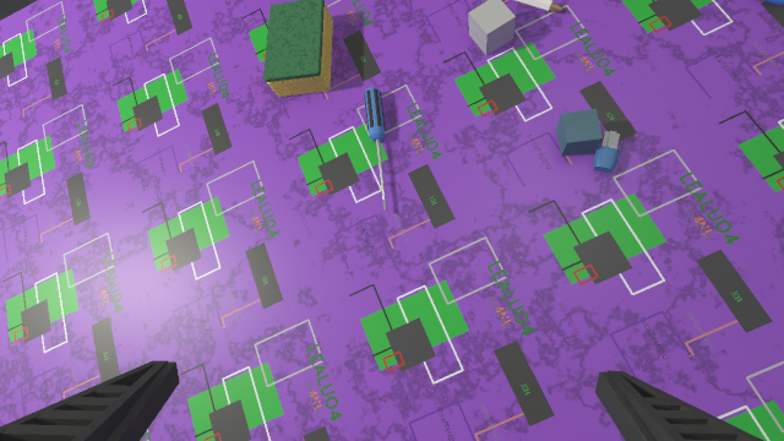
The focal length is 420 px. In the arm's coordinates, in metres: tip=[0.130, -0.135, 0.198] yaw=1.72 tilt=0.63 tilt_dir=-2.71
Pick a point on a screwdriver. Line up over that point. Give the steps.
Screwdriver: pixel (376, 128)
Where the gripper would land if it went straight down: (448, 350)
Gap right in the image ≈ -0.064 m
Gap up in the image ≈ 0.196 m
Image right, in the arm's axes = (cos(yaw), sin(yaw)) = (cos(1.72), sin(1.72)) = (-0.149, 0.989)
Image up, in the arm's axes = (-sin(yaw), cos(yaw)) = (-0.989, -0.149)
Move = gap right * image right + gap up * image up = -0.064 * (-0.149, 0.989) + 0.196 * (-0.989, -0.149) = (-0.184, -0.092) m
Target = tip + move = (0.130, -0.135) + (-0.184, -0.092) = (-0.054, -0.227) m
Length of the move = sqrt((-0.184)^2 + (-0.092)^2) = 0.206 m
Lined up before the move (within 0.02 m)? 0.206 >= 0.02, so no
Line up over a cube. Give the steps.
Cube: pixel (578, 132)
Where the gripper would land if it went straight down: (448, 350)
Gap right in the image ≈ 0.108 m
Gap up in the image ≈ 0.173 m
Image right, in the arm's axes = (cos(yaw), sin(yaw)) = (cos(1.72), sin(1.72)) = (-0.149, 0.989)
Image up, in the arm's axes = (-sin(yaw), cos(yaw)) = (-0.989, -0.149)
Move = gap right * image right + gap up * image up = 0.108 * (-0.149, 0.989) + 0.173 * (-0.989, -0.149) = (-0.187, 0.081) m
Target = tip + move = (0.130, -0.135) + (-0.187, 0.081) = (-0.057, -0.054) m
Length of the move = sqrt((-0.187)^2 + 0.081^2) = 0.204 m
Lined up before the move (within 0.02 m)? 0.204 >= 0.02, so no
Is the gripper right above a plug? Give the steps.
Plug: pixel (606, 152)
Where the gripper would land if it went straight down: (448, 350)
Gap right in the image ≈ 0.132 m
Gap up in the image ≈ 0.161 m
Image right, in the arm's axes = (cos(yaw), sin(yaw)) = (cos(1.72), sin(1.72)) = (-0.149, 0.989)
Image up, in the arm's axes = (-sin(yaw), cos(yaw)) = (-0.989, -0.149)
Move = gap right * image right + gap up * image up = 0.132 * (-0.149, 0.989) + 0.161 * (-0.989, -0.149) = (-0.179, 0.107) m
Target = tip + move = (0.130, -0.135) + (-0.179, 0.107) = (-0.049, -0.028) m
Length of the move = sqrt((-0.179)^2 + 0.107^2) = 0.209 m
Lined up (within 0.02 m)? 0.209 >= 0.02, so no
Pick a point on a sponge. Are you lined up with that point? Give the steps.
Sponge: pixel (299, 48)
Where the gripper would land if it went straight down: (448, 350)
Gap right in the image ≈ -0.139 m
Gap up in the image ≈ 0.277 m
Image right, in the arm's axes = (cos(yaw), sin(yaw)) = (cos(1.72), sin(1.72)) = (-0.149, 0.989)
Image up, in the arm's axes = (-sin(yaw), cos(yaw)) = (-0.989, -0.149)
Move = gap right * image right + gap up * image up = -0.139 * (-0.149, 0.989) + 0.277 * (-0.989, -0.149) = (-0.253, -0.179) m
Target = tip + move = (0.130, -0.135) + (-0.253, -0.179) = (-0.123, -0.314) m
Length of the move = sqrt((-0.253)^2 + (-0.179)^2) = 0.310 m
Lined up (within 0.02 m)? 0.310 >= 0.02, so no
